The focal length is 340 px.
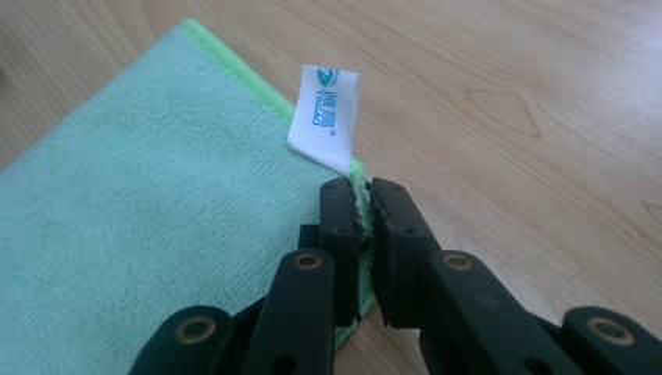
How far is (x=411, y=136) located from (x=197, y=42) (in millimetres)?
92

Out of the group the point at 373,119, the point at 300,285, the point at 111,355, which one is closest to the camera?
the point at 300,285

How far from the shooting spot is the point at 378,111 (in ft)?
0.42

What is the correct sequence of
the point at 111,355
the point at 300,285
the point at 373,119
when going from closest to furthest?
the point at 300,285
the point at 111,355
the point at 373,119

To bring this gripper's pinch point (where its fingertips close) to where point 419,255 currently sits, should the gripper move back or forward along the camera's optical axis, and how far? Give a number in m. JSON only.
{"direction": "back", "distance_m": 0.039}

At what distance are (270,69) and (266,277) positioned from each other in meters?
0.09

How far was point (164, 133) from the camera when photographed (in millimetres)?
106

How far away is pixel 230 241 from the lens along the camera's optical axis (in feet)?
0.31

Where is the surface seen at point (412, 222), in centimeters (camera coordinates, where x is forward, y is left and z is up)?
(7.7, -1.9, -0.8)

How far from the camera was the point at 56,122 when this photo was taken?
0.430 feet

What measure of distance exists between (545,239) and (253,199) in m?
0.09

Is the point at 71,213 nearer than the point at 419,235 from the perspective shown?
No

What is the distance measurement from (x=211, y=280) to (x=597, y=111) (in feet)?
0.48

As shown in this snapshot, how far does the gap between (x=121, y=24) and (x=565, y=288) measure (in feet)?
0.67

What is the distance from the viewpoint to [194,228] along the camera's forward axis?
0.312ft

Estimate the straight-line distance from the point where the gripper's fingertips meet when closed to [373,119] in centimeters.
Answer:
3.9

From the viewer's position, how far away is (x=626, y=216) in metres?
0.11

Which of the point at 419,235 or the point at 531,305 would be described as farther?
the point at 531,305

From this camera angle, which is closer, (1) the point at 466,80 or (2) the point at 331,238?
(2) the point at 331,238

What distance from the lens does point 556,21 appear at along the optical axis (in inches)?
5.59

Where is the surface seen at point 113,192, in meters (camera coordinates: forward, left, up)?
(0.099, 0.063, -0.001)

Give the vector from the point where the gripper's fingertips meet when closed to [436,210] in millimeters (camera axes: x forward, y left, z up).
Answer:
(2, -27, 1)

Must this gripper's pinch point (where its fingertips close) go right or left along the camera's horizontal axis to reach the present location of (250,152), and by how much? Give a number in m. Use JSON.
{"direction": "left", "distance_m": 0.033}

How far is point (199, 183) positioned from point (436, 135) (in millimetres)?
84

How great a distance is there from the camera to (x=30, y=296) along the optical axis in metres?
0.09

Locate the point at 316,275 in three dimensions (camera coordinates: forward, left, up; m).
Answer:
(0.066, 0.003, -0.017)

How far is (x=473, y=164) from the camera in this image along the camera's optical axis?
0.12 m
